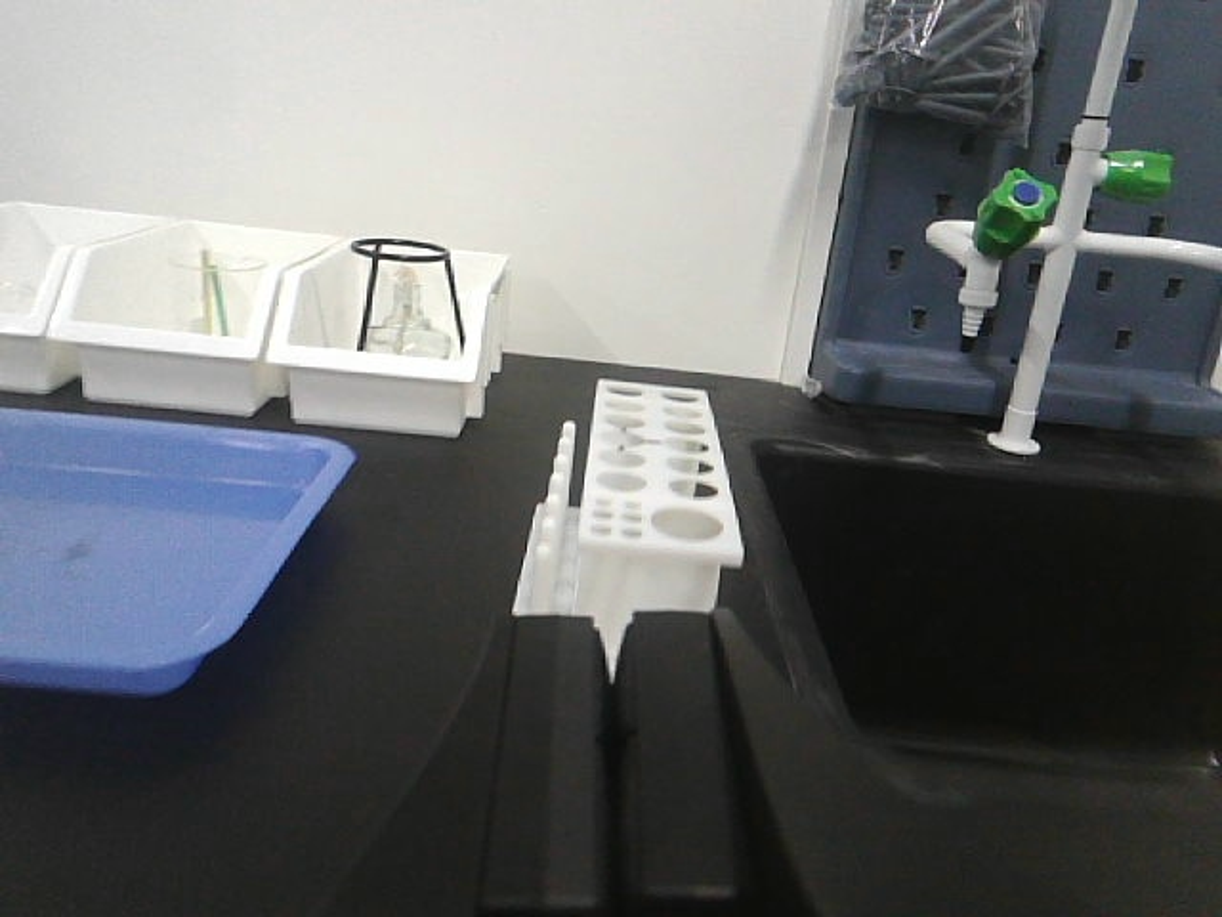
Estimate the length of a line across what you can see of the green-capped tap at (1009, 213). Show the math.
Actual span ~ 3.9 cm
Opposite edges: (987, 197), (1036, 233)
Span in pixels = sqrt((1036 - 987)**2 + (233 - 197)**2) = 61 px
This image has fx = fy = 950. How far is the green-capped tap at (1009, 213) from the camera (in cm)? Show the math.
Depth = focal length * actual span / span in pixels = 950 * 3.9 / 61 = 60.7 cm
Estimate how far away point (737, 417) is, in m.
0.864
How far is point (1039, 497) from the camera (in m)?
0.799
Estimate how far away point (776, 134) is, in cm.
91.8
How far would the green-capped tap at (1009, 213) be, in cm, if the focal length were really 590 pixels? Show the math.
Depth = focal length * actual span / span in pixels = 590 * 3.9 / 61 = 37.7 cm
